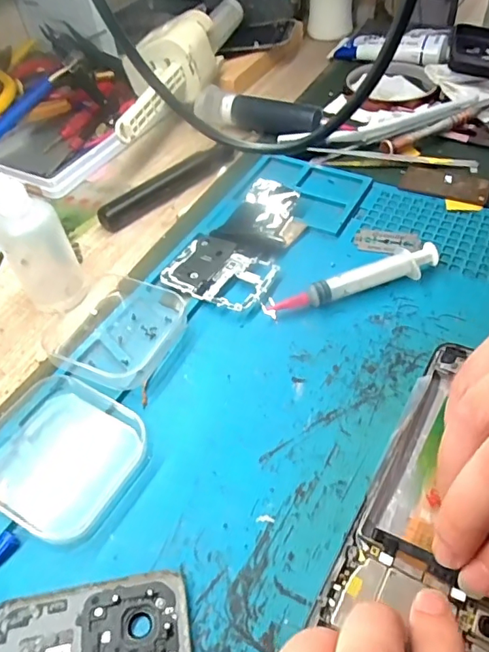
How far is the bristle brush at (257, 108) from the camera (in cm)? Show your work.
Opposite edges: (195, 101), (318, 127)
True span parallel to the image plane ≈ 10.6 cm
Apparent span = sqrt((318 - 195)^2 + (127 - 101)^2) = 126 px
Focal length ≈ 510 px
Depth = focal length * true span / apparent span = 510 * 10.6 / 126 = 42.9 cm
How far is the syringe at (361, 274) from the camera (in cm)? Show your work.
Opposite edges: (265, 313), (439, 255)
True span parallel to the image plane ≈ 10.7 cm
Apparent span = sqrt((439 - 265)^2 + (313 - 255)^2) = 183 px
Depth = focal length * true span / apparent span = 510 * 10.7 / 183 = 29.8 cm
